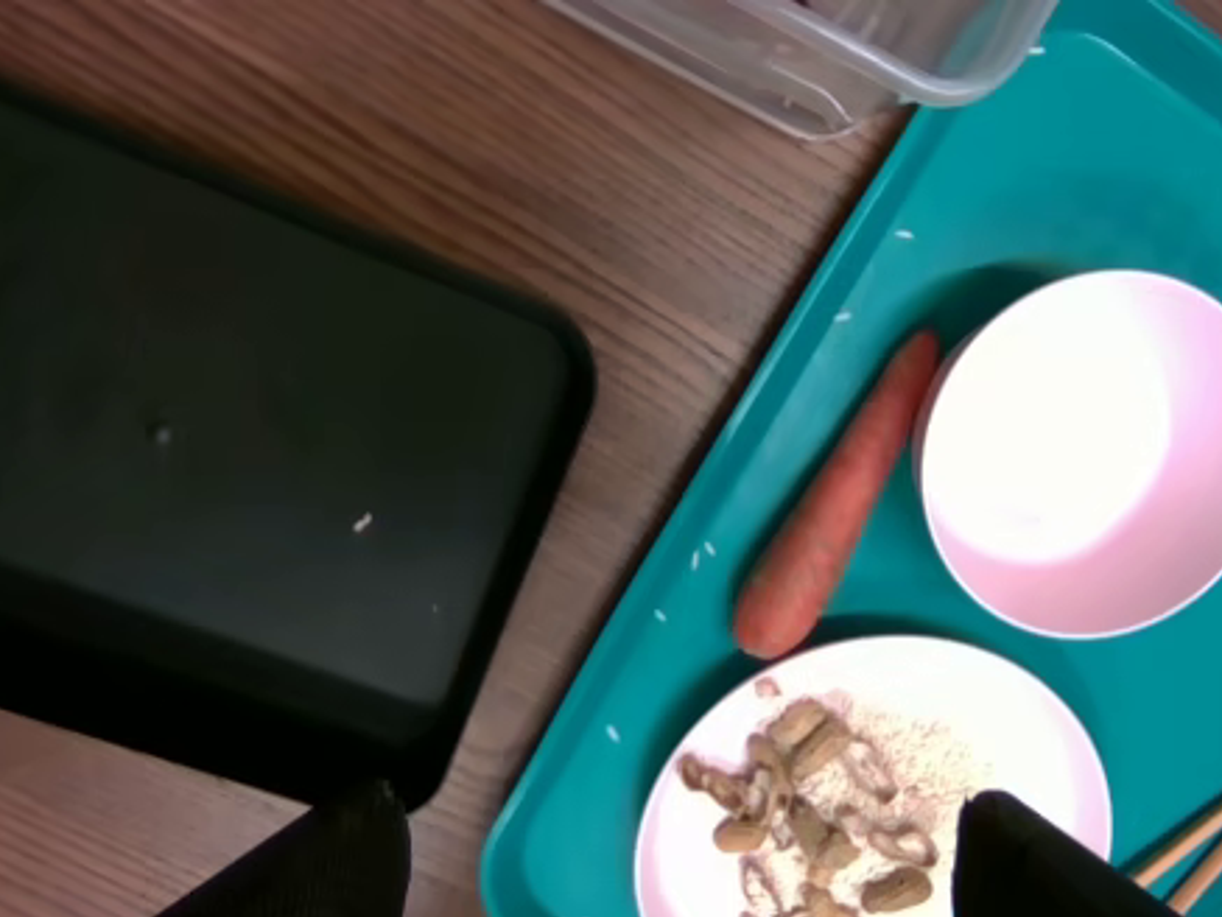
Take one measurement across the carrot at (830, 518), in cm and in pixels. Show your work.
Actual span ≈ 12.5 cm
Edge pixels: (750, 654), (935, 344)
Span in pixels = sqrt((935 - 750)^2 + (654 - 344)^2) = 361 px
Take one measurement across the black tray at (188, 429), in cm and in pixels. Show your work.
Actual span ≈ 19.0 cm
Edge pixels: (27, 714), (226, 179)
Span in pixels = sqrt((226 - 27)^2 + (714 - 179)^2) = 571 px
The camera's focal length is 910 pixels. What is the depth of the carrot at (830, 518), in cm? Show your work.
Distance = focal length * actual span / span in pixels = 910 * 12.5 / 361 = 31.5 cm
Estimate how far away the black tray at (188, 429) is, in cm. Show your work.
Distance = focal length * actual span / span in pixels = 910 * 19.0 / 571 = 30.3 cm
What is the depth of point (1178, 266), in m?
0.326
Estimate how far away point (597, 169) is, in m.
0.305
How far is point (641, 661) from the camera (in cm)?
34.3
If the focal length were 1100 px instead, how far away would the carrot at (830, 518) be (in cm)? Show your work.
Distance = focal length * actual span / span in pixels = 1100 * 12.5 / 361 = 38.1 cm
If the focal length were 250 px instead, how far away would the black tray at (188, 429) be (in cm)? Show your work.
Distance = focal length * actual span / span in pixels = 250 * 19.0 / 571 = 8.3 cm
